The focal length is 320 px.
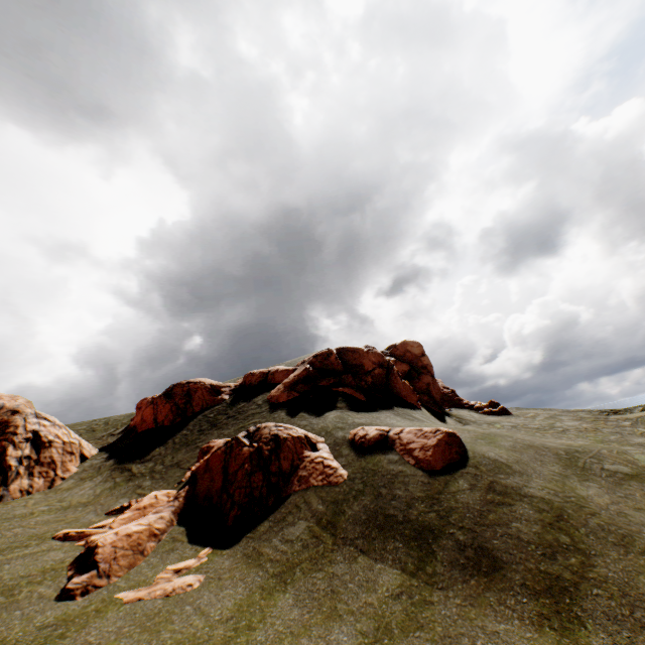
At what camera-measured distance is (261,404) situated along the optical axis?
882 inches

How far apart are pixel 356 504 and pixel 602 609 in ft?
21.9

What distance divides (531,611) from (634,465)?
11224mm

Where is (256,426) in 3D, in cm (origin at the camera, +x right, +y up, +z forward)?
(-336, -531, 1641)

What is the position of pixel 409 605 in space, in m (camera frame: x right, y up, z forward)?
(2.13, -6.90, 7.87)

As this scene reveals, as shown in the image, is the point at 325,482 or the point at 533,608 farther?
the point at 325,482

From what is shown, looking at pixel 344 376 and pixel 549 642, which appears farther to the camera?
pixel 344 376

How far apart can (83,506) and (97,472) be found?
4381 millimetres

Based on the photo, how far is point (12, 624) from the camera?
7906 mm

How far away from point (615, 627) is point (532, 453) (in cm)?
867

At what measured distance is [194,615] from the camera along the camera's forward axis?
8.16m

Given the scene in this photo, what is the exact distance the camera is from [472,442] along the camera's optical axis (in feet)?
49.3

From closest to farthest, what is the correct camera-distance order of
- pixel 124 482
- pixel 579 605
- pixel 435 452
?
pixel 579 605 < pixel 435 452 < pixel 124 482

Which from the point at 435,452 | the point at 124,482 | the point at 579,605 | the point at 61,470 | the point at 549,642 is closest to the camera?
the point at 549,642

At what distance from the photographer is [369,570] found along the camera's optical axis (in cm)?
908

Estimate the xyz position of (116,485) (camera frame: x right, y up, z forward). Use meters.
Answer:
(-10.91, -8.62, 17.08)

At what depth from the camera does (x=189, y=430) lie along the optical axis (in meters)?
22.0

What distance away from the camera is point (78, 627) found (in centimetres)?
780

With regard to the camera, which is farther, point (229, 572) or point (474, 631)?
point (229, 572)

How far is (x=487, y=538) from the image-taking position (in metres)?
9.24

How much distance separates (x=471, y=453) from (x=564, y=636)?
6.81 meters

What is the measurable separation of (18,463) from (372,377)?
69.9 feet

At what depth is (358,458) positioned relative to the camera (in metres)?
14.2
